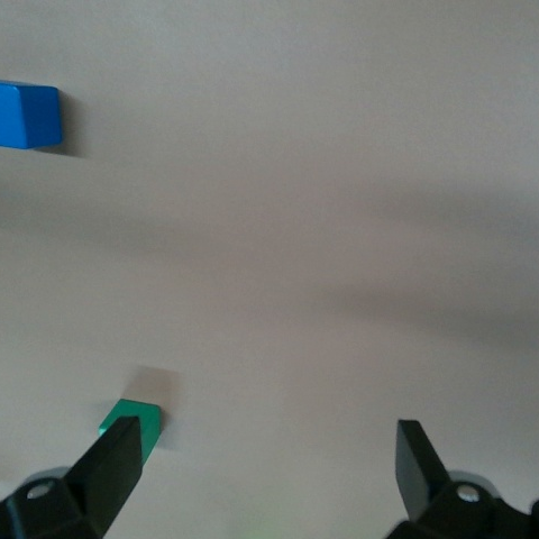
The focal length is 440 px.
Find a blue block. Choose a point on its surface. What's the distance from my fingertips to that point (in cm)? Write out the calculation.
Where the fingertips would meet: pixel (274, 429), depth ≈ 16.4 cm
Blue block: pixel (14, 115), depth ≈ 34.6 cm
Ahead = object depth - fingertip depth = 34.6 - 16.4 = 18.2 cm
Right of the fingertips ≈ -22.1 cm
Down from the fingertips ≈ -18.5 cm
Total distance = sqrt(ahead^2 + right^2 + down^2) = sqrt(18.2^2 + (-22.1)^2 + (-18.5)^2) = 34.1 cm
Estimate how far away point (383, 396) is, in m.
0.480
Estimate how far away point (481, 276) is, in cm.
41.7
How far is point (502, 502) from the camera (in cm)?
10.7
